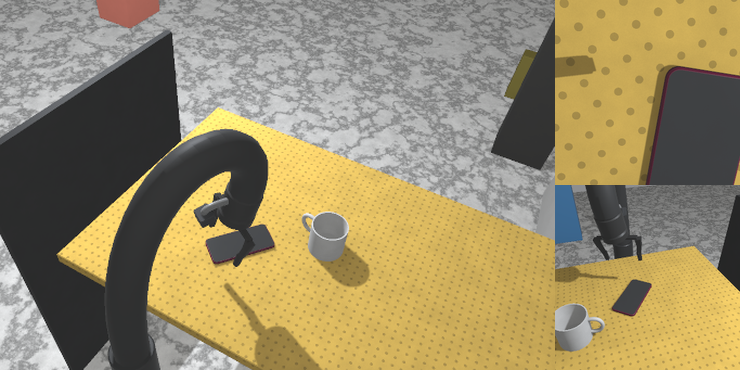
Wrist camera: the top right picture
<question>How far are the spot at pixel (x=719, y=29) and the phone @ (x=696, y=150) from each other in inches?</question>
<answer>3.9</answer>
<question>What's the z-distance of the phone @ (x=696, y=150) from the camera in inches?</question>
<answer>9.1</answer>
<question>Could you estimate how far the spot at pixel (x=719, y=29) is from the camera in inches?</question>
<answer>8.6</answer>
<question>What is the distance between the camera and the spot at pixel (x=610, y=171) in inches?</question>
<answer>9.4</answer>
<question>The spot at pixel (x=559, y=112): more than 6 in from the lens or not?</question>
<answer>Yes</answer>
